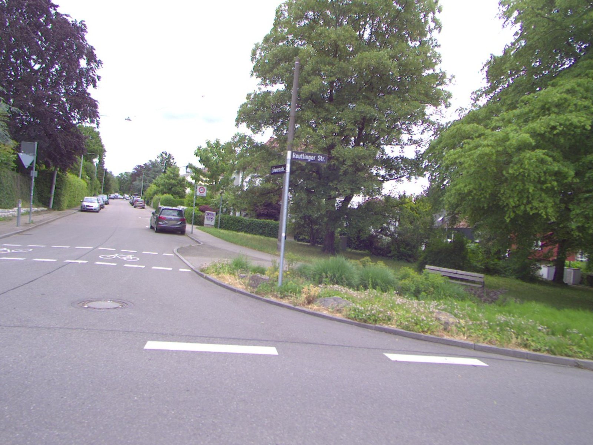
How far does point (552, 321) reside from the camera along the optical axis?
21.0ft

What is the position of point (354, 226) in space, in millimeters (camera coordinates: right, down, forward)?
(2967, 203, 18669)

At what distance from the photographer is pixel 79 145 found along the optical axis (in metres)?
29.6

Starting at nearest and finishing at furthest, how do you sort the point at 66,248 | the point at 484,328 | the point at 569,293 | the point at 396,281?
the point at 484,328 < the point at 396,281 < the point at 66,248 < the point at 569,293

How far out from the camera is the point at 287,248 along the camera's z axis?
21.7m

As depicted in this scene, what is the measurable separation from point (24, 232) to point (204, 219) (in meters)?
16.4

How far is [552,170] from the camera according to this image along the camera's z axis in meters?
9.70

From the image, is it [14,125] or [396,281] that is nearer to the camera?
[396,281]

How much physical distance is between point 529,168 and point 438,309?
15.4 ft

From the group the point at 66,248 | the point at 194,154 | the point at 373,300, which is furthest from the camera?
the point at 194,154

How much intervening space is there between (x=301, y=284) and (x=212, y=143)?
3829 cm

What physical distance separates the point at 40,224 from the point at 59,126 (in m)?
12.4

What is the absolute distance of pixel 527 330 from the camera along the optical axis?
20.1ft

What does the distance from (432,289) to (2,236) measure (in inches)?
603

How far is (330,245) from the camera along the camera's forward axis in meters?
22.3

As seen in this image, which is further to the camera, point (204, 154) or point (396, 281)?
point (204, 154)

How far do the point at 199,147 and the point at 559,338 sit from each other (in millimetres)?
42061

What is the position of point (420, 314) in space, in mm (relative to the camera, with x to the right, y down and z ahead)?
(2152, 1536, 6314)

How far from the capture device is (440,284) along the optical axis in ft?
31.4

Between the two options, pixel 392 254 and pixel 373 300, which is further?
pixel 392 254

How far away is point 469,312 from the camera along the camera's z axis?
6544 millimetres

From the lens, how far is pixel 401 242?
27301 mm

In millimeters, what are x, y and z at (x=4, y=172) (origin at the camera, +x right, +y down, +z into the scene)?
(-18612, -3068, 23514)
